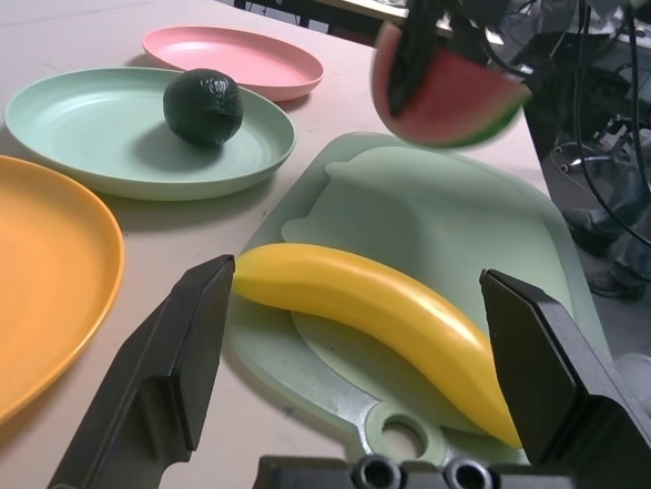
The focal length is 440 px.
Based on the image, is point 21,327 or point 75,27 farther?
point 75,27

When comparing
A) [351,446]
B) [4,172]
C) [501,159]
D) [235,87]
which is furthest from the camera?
[501,159]

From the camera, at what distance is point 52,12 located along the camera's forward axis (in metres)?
0.532

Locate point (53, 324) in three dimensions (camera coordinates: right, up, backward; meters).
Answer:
(-0.113, -0.033, -0.178)

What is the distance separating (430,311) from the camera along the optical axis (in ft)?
0.623

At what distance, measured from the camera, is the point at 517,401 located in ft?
0.330

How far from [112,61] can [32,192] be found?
0.270 m

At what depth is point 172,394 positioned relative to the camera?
79 mm

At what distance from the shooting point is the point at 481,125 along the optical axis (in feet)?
0.995

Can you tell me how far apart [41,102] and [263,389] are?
268 millimetres

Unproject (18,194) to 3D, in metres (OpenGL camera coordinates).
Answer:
(-0.164, 0.027, -0.231)

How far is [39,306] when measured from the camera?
186 millimetres

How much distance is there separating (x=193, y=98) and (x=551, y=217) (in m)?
0.291

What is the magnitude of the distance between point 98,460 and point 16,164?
0.227 meters

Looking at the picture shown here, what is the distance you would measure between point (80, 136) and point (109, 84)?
0.075 metres

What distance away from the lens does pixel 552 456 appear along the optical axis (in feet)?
0.280

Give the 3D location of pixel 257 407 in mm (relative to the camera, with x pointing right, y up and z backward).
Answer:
(-27, -66, -175)

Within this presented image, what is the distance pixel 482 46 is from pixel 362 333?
207 mm

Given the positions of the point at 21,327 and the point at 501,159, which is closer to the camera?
the point at 21,327

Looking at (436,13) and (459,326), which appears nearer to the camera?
(459,326)

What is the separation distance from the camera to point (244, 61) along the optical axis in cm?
51.1

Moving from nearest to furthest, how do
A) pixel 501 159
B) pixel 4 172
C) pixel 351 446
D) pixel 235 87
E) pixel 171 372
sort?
pixel 171 372
pixel 351 446
pixel 4 172
pixel 235 87
pixel 501 159

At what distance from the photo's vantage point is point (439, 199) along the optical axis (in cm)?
35.1
